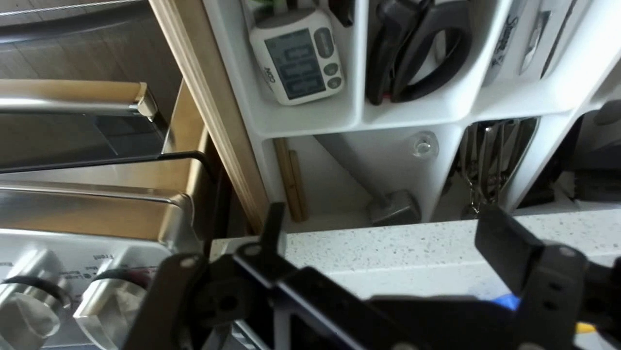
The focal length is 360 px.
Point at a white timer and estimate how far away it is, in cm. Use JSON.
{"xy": [297, 56], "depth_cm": 28.3}
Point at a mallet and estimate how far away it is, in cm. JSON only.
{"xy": [395, 209], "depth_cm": 45.6}
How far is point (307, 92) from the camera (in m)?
0.31
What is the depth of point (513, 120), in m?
0.35
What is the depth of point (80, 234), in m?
0.24
